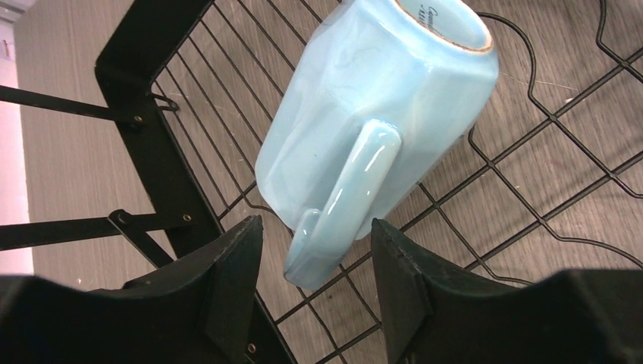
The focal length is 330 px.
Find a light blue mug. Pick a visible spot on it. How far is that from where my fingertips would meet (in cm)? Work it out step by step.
Where the fingertips would meet: at (315, 223), depth: about 14.9 cm
Light blue mug: at (391, 85), depth: about 10.7 cm
Forward = object depth - fingertip depth = 10.7 - 14.9 = -4.2 cm
Right of the fingertips: about 2.6 cm
Down from the fingertips: about -5.0 cm
Distance = sqrt(forward^2 + right^2 + down^2) = sqrt((-4.2)^2 + 2.6^2 + (-5.0)^2) = 7.0 cm
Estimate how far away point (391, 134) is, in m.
0.111
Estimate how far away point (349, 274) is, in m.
0.231
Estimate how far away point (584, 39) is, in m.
0.174
